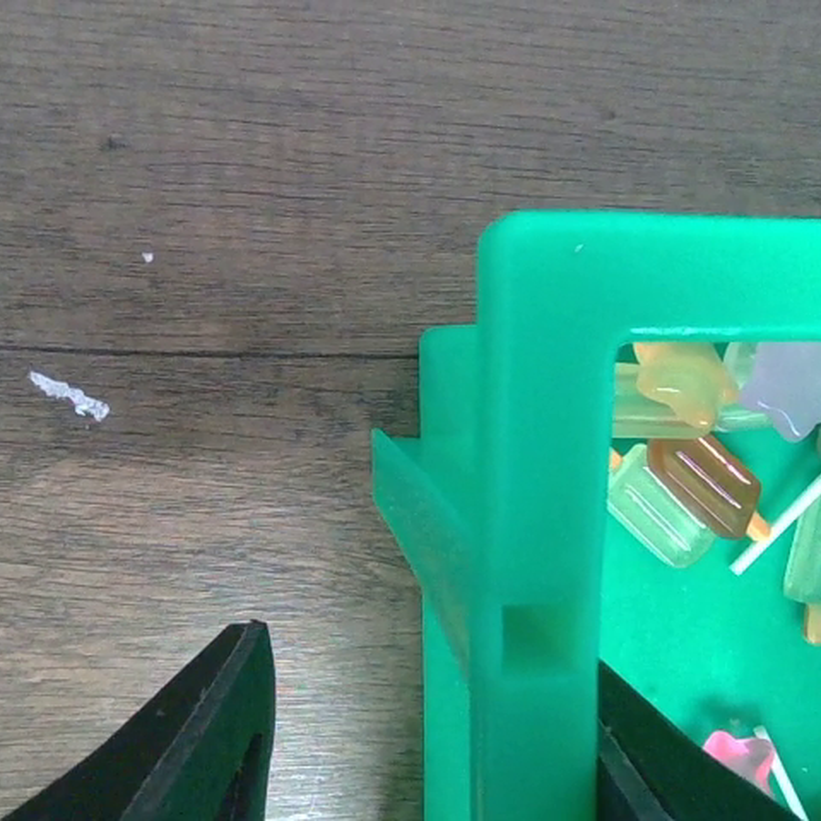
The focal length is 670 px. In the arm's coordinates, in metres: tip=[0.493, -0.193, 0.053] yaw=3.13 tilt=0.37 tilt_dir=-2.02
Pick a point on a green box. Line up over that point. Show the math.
Green box: at (541, 589)
Spot straight below the gripper: (361, 571)
Offset right in the picture ≈ 0.005 m
Offset up in the picture ≈ 0.024 m (measured parallel to the ground, though from here the point appears below the landing spot)
Picture right, in the arm's axes = (cos(yaw), sin(yaw)) = (cos(3.13), sin(3.13)) = (-1.000, 0.012)
Picture up, in the arm's axes = (-sin(yaw), cos(yaw)) = (-0.012, -1.000)
Move = offset right × picture right + offset up × picture up = 0.005 × (-1.000, 0.012) + 0.024 × (-0.012, -1.000) = (-0.005, -0.024) m
New position = tip + move = (0.493, -0.193) + (-0.005, -0.024) = (0.488, -0.217) m
Length of the move = √((-0.005)² + (-0.024)²) = 0.025 m
Already lined up (within 0.02 m)? 0.025 ≥ 0.02, so no
